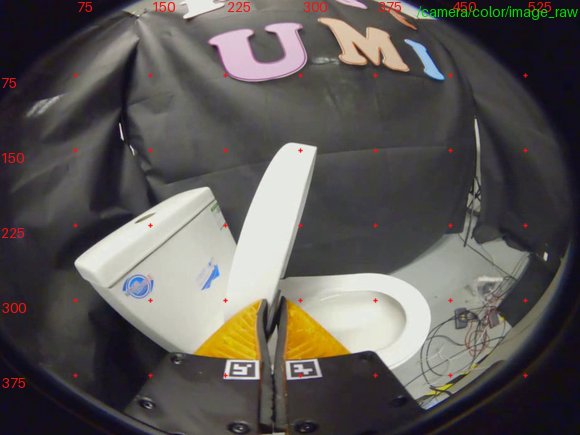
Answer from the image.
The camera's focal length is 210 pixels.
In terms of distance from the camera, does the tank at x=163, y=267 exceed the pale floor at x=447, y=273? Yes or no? No
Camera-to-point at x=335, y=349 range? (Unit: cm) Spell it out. Eight centimetres
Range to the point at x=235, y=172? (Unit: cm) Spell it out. Fifty-four centimetres
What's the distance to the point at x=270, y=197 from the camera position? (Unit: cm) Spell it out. Thirteen centimetres
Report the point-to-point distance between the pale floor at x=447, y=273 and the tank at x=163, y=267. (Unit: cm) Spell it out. Ninety-eight centimetres
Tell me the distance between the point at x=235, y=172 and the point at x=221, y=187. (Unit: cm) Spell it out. Six centimetres
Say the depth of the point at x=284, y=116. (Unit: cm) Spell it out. Fifty-one centimetres
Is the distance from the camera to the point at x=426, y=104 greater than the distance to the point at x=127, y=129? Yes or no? Yes
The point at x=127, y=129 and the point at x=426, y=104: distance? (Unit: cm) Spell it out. One hundred one centimetres
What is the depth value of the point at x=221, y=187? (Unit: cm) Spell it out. Fifty-four centimetres
